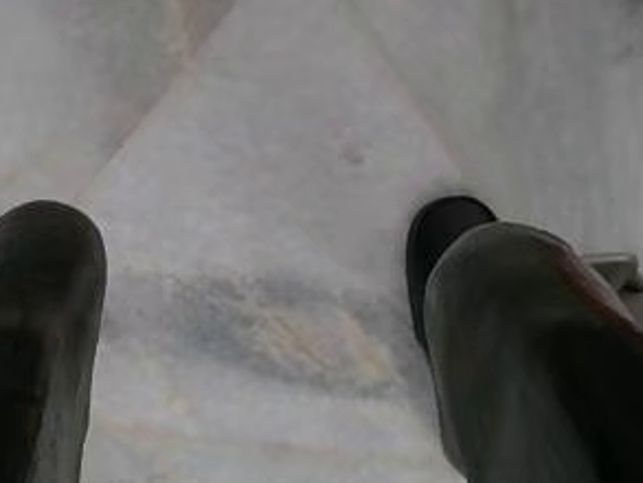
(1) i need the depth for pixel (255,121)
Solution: 63cm
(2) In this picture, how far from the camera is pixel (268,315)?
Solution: 64cm
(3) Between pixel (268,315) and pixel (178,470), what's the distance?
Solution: 13cm
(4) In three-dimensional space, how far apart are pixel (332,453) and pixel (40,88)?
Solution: 34cm
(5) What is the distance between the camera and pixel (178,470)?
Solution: 64cm
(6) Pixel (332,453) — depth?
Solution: 64cm
